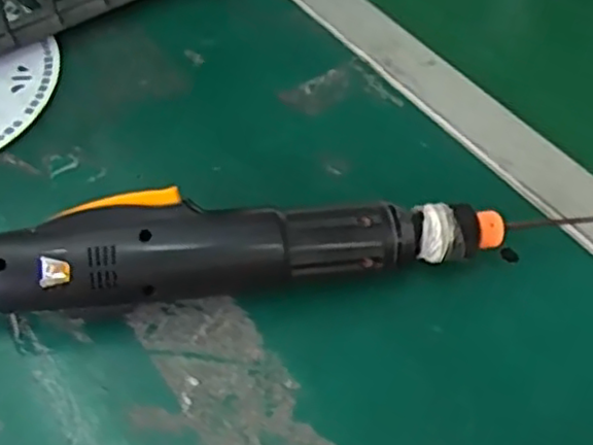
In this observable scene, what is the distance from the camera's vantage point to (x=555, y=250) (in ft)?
1.23

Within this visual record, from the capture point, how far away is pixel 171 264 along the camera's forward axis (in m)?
0.32

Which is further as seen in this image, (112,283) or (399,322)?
(399,322)

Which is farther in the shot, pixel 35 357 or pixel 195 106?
pixel 195 106

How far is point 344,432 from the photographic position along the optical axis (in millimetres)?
315

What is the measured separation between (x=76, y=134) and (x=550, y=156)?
0.881ft

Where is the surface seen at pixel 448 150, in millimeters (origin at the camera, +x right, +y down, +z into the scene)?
(85, -41, 414)

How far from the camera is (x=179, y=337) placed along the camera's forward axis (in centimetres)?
33.4

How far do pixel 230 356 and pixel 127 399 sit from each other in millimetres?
51

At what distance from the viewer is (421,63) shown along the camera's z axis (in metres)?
0.45

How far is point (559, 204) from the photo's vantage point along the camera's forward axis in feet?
1.29

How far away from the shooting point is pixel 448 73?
0.45 metres

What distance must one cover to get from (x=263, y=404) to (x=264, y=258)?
6.6 cm

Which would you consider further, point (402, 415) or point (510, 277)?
point (510, 277)

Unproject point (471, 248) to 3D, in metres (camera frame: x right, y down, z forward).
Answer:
(0.082, 0.012, 0.351)

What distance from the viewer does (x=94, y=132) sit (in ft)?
1.32

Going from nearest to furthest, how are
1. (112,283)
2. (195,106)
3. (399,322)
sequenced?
(112,283)
(399,322)
(195,106)

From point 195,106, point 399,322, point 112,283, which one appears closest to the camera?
point 112,283

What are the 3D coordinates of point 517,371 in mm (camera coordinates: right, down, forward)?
(100, 68, 339)

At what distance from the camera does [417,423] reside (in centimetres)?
32.2

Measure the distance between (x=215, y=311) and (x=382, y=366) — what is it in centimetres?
8.2

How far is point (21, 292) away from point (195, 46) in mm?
210

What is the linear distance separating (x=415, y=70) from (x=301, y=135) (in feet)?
0.29
